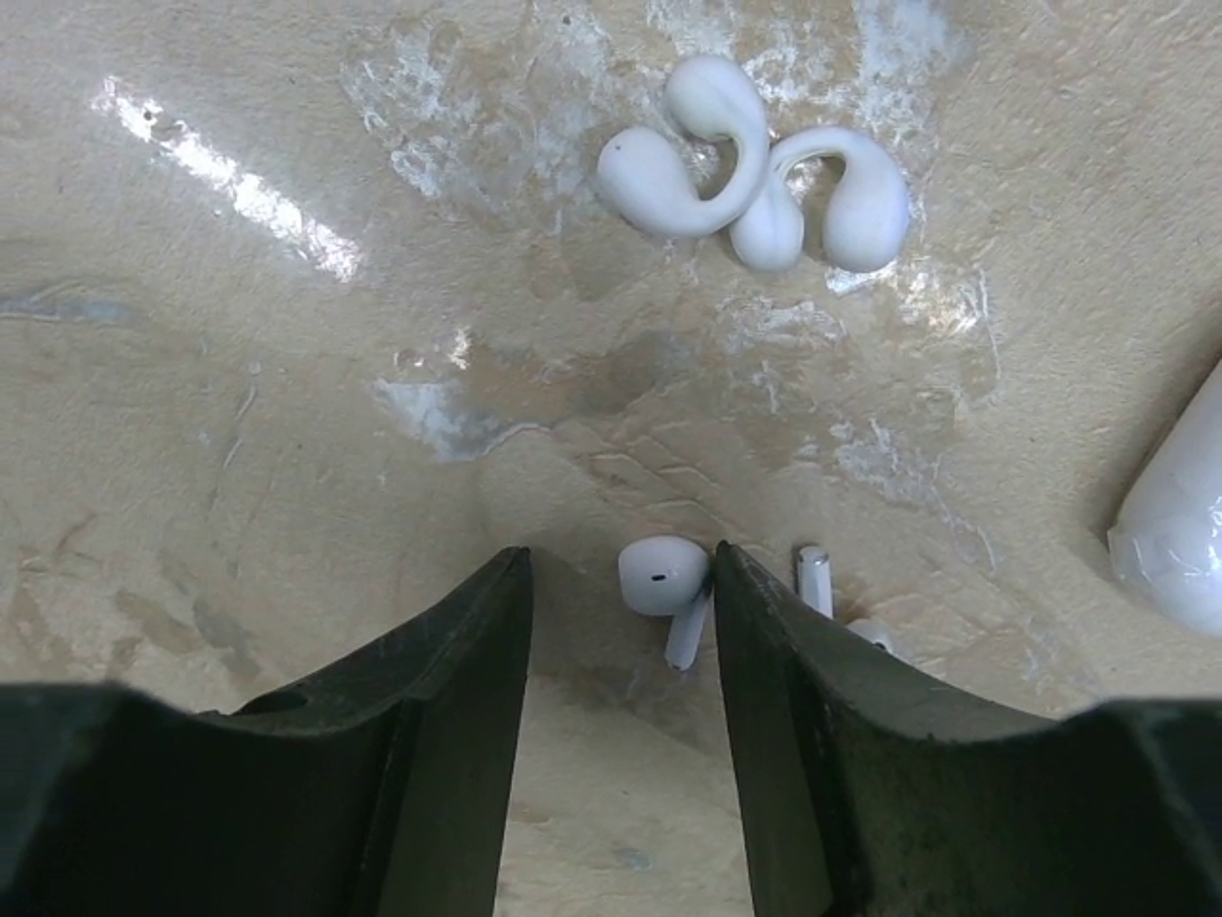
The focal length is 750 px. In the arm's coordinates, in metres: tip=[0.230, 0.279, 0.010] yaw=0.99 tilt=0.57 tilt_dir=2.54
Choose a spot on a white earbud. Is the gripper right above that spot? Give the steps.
White earbud: at (663, 568)
Spot straight below the gripper: (619, 560)
Error right in the image ≈ 0.008 m
Error up in the image ≈ -0.002 m
Image right, in the arm's axes = (cos(yaw), sin(yaw)) = (cos(0.99), sin(0.99)) = (0.549, 0.836)
Image up, in the arm's axes = (-sin(yaw), cos(yaw)) = (-0.836, 0.549)
Move = error right · image right + error up · image up = 0.008 · (0.549, 0.836) + (-0.002) · (-0.836, 0.549) = (0.006, 0.006) m
New position = tip + move = (0.230, 0.279) + (0.006, 0.006) = (0.236, 0.285) m
Length of the move = √(0.006² + 0.006²) = 0.008 m
Lined up (within 0.02 m)? 0.008 < 0.02, so yes
